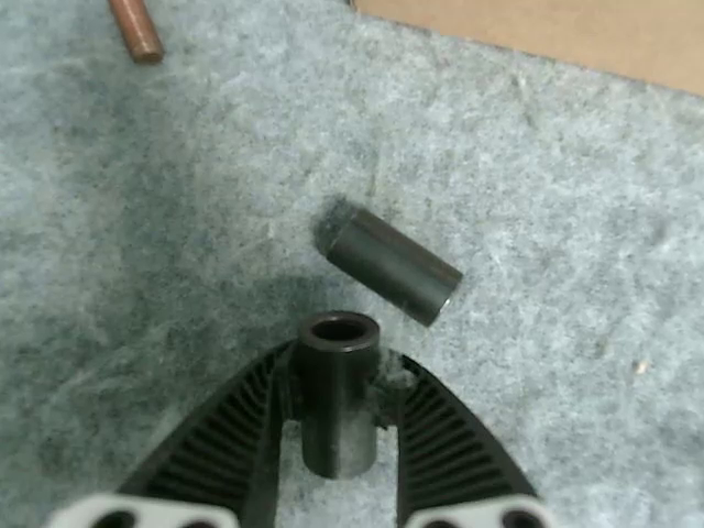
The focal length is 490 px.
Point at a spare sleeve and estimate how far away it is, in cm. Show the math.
Position in the image: (395, 266)
Opposite edges: (339, 230), (447, 302)
Apparent span = sqrt((447 - 339)^2 + (302 - 230)^2) = 130 px
True span ≈ 3.3 cm
Distance = focal length * true span / apparent span = 490 * 3.3 / 130 = 12.4 cm
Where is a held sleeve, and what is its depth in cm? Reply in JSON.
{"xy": [336, 424], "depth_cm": 10.6}
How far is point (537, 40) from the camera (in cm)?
15.4
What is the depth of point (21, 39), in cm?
14.9
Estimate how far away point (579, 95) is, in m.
0.158
